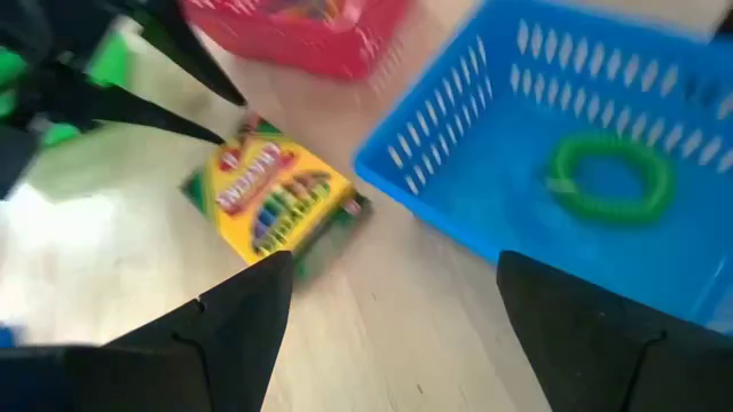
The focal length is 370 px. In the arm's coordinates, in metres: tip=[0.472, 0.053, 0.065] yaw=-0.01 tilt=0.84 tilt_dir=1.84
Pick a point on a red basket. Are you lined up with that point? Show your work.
Red basket: at (337, 50)
Going straight down, the gripper lands at: (437, 309)
Offset right in the picture ≈ -0.042 m
Offset up in the picture ≈ 0.146 m
Picture right, in the arm's axes = (cos(yaw), sin(yaw)) = (cos(-0.01), sin(-0.01)) = (1.000, -0.010)
Picture up, in the arm's axes = (-sin(yaw), cos(yaw)) = (0.010, 1.000)
Move = offset right × picture right + offset up × picture up = -0.042 × (1.000, -0.010) + 0.146 × (0.010, 1.000) = (-0.041, 0.146) m
New position = tip + move = (0.472, 0.053) + (-0.041, 0.146) = (0.431, 0.199) m
Distance to move = √((-0.041)² + 0.146²) = 0.152 m
Lined up (within 0.02 m)? 0.152 ≥ 0.02, so no
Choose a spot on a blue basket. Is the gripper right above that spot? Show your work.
Blue basket: at (548, 72)
Going straight down, the gripper lands at: (437, 309)
Offset right in the picture ≈ 0.068 m
Offset up in the picture ≈ 0.112 m
Picture right, in the arm's axes = (cos(yaw), sin(yaw)) = (cos(-0.01), sin(-0.01)) = (1.000, -0.010)
Picture up, in the arm's axes = (-sin(yaw), cos(yaw)) = (0.010, 1.000)
Move = offset right × picture right + offset up × picture up = 0.068 × (1.000, -0.010) + 0.112 × (0.010, 1.000) = (0.069, 0.111) m
New position = tip + move = (0.472, 0.053) + (0.069, 0.111) = (0.541, 0.164) m
Distance to move = √(0.069² + 0.111²) = 0.131 m
Lined up (within 0.02 m)? 0.131 ≥ 0.02, so no
